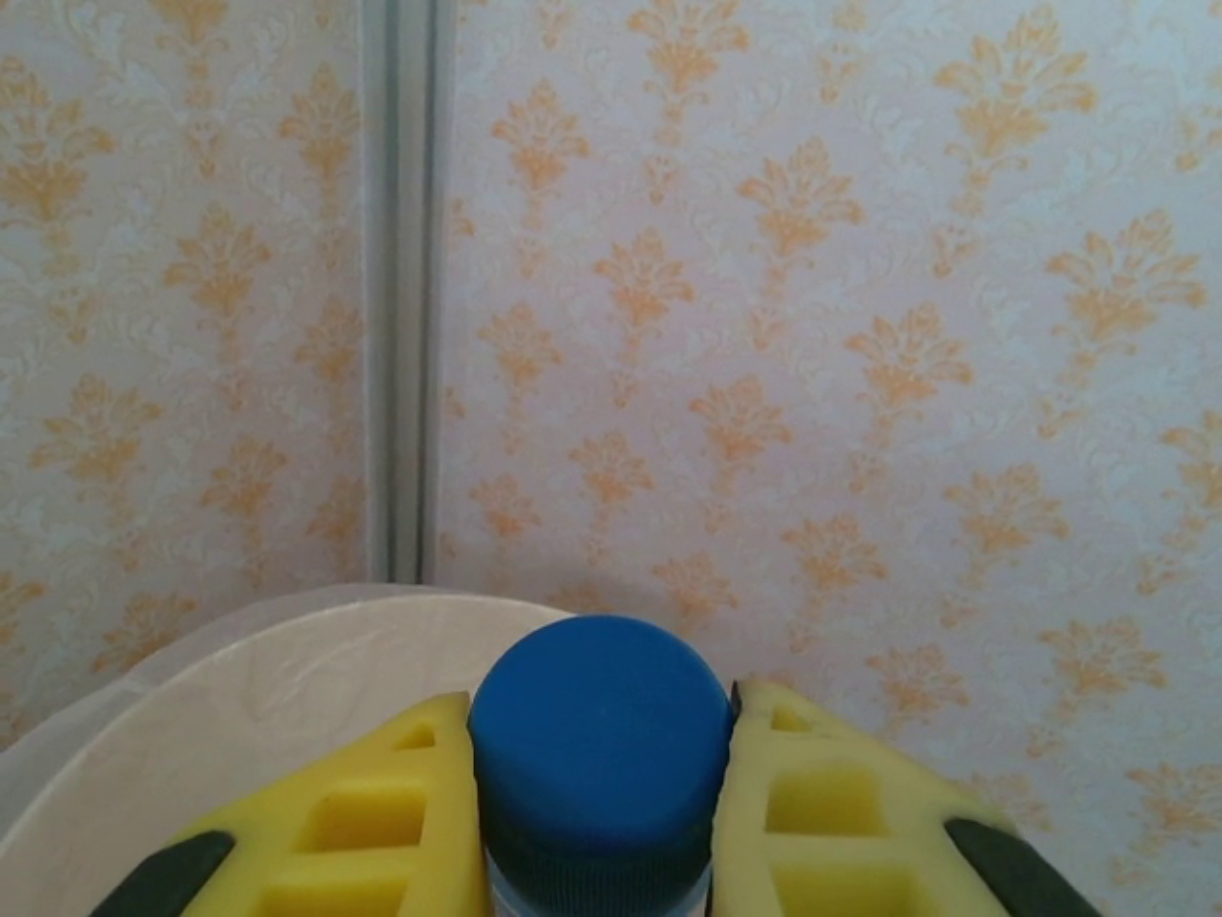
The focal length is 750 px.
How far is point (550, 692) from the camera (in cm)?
8.2
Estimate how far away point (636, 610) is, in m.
0.517
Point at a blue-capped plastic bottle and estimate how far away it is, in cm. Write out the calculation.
Pixel: (602, 726)
Edges: (476, 766), (726, 766)
Span in the image = 726 − 476 = 250 px
Real span ≈ 2.5 cm
Depth = focal length × real span / span in the image = 750 × 2.5 / 250 = 7.5 cm
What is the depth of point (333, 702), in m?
0.340
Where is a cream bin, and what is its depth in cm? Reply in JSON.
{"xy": [231, 669], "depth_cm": 29.6}
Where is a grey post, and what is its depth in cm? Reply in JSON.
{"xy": [398, 287], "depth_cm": 45.0}
